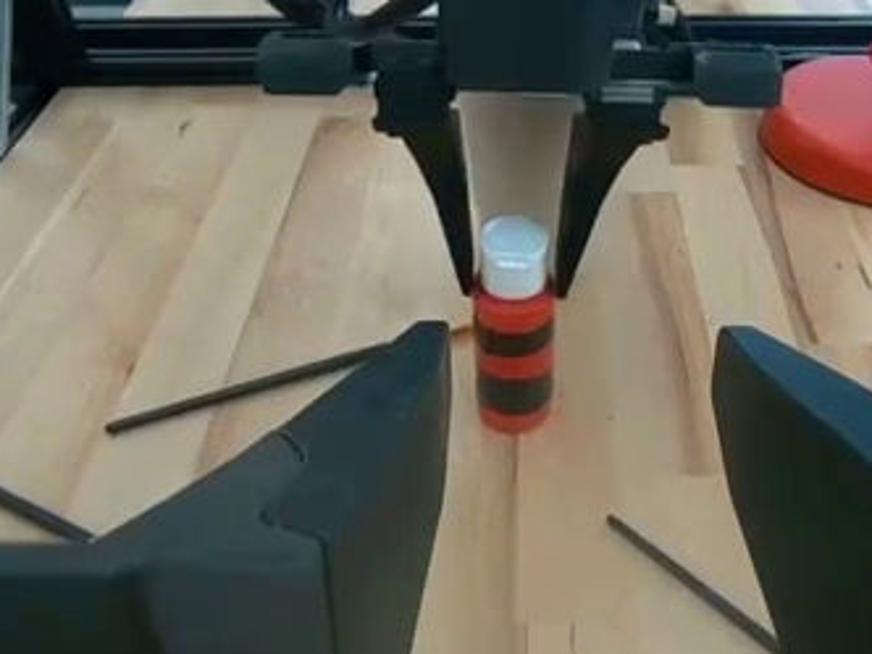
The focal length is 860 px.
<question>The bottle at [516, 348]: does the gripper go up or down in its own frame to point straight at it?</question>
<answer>Down.</answer>
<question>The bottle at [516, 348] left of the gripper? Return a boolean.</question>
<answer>True</answer>
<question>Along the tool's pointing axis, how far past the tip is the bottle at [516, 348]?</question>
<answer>21.0 cm.</answer>
